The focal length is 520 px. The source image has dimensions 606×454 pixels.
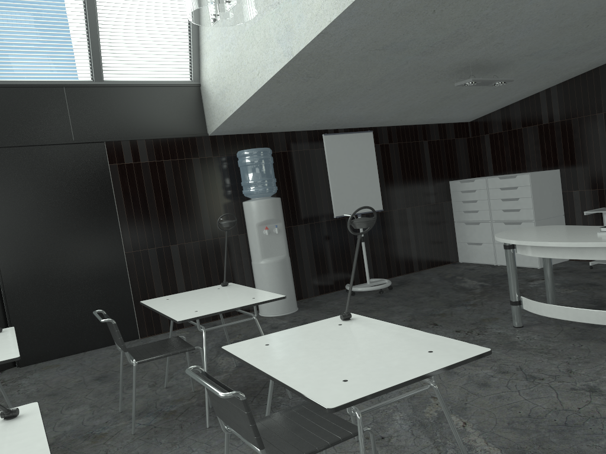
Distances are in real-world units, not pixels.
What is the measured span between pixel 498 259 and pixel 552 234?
10.1 feet

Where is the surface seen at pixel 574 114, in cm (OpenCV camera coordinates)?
(327, -136, 632)

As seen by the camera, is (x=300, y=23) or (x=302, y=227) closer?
(x=300, y=23)

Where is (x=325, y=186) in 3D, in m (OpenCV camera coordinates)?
(0.27, -0.49, 6.37)

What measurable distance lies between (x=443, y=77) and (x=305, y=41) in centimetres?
198

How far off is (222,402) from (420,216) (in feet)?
18.6

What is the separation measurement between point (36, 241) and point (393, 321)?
3350 mm

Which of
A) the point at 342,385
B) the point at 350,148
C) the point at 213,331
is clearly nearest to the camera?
the point at 342,385

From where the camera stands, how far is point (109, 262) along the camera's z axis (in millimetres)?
5124

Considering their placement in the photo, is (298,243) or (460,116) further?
(460,116)

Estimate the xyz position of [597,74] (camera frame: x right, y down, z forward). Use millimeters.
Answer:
(3379, -1755, 6022)

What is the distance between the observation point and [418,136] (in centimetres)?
715

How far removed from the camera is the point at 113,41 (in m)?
5.09

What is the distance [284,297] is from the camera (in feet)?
10.7

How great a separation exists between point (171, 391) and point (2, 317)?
208 centimetres

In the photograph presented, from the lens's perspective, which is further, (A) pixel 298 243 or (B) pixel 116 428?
(A) pixel 298 243

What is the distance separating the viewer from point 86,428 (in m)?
3.25

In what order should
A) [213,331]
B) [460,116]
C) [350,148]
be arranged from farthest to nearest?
1. [460,116]
2. [350,148]
3. [213,331]

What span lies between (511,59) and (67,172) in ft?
14.4

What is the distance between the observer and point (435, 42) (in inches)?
168

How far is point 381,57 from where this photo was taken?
4.33m

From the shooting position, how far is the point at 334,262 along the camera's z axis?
6443 mm

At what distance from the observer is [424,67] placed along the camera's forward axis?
4.82m
